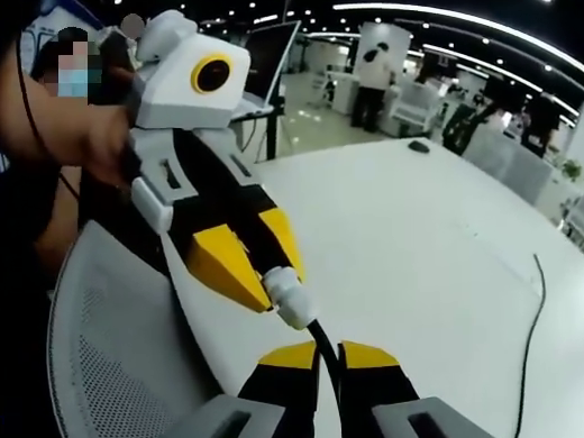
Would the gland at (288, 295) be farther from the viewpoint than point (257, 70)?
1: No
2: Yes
1: No
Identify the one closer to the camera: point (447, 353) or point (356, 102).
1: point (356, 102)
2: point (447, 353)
2: point (447, 353)
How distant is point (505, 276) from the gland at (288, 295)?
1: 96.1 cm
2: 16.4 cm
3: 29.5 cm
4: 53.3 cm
4: 53.3 cm
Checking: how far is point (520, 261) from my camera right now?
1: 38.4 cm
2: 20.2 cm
1: 38.4 cm
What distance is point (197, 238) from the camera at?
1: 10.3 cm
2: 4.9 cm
1: 10.3 cm
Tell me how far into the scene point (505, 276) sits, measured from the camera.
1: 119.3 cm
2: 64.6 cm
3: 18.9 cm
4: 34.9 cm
4: 34.9 cm
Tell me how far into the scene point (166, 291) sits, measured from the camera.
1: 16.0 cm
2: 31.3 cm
2: 31.3 cm
